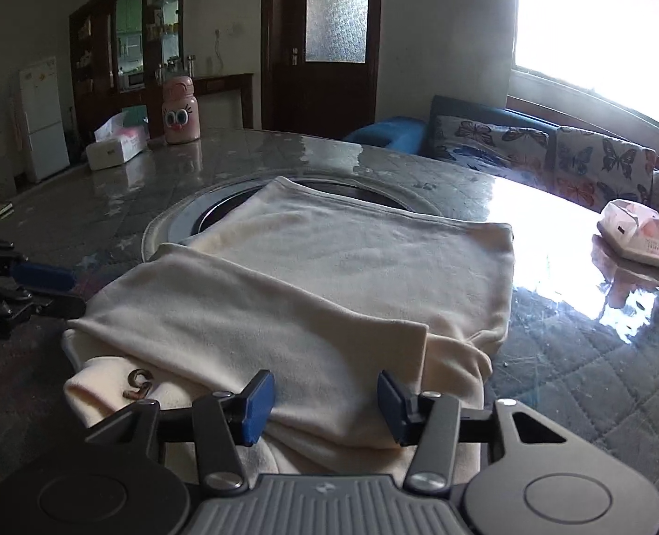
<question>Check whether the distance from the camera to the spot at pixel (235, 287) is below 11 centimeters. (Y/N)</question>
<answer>N</answer>
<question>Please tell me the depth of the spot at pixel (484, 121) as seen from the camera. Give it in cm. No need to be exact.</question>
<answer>about 163 centimeters</answer>
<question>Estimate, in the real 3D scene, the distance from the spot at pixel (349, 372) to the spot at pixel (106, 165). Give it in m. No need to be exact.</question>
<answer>about 0.65 meters</answer>
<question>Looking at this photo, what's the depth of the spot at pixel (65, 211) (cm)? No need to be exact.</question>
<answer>about 40 centimeters</answer>
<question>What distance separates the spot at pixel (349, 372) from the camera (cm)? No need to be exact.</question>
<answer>about 18 centimeters</answer>
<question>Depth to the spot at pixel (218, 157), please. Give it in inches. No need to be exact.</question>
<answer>about 22 inches</answer>
